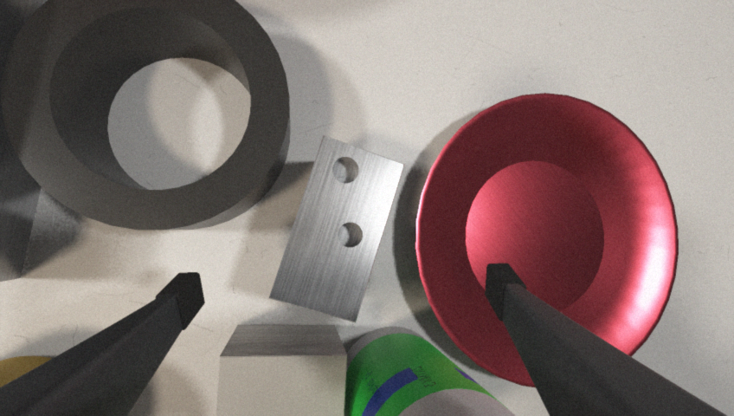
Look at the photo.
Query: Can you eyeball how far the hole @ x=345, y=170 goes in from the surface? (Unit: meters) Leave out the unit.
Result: 0.010
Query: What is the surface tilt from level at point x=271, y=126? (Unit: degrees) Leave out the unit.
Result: 0
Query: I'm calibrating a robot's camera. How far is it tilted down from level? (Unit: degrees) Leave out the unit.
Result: 79
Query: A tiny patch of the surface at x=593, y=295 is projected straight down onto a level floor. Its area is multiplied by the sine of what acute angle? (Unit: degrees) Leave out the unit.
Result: 65
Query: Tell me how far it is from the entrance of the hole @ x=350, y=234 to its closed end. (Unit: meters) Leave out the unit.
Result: 0.011
